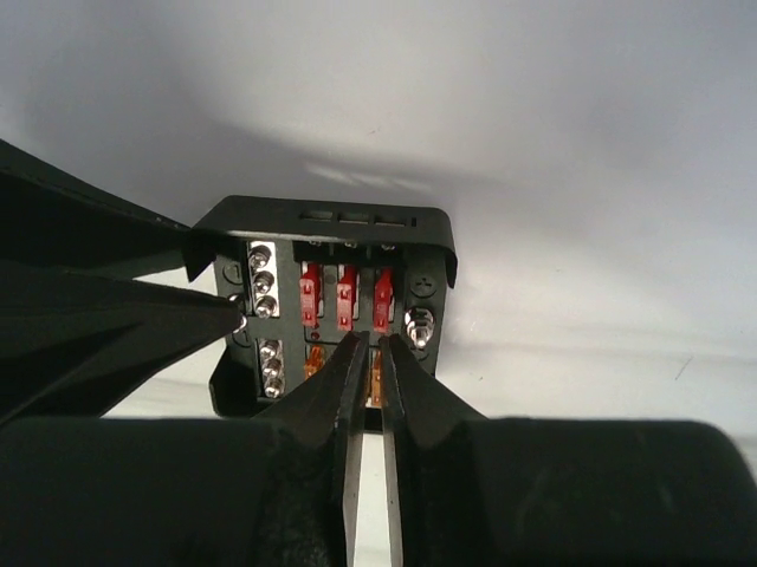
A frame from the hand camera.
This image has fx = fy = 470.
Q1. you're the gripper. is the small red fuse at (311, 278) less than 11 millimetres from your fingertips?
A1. No

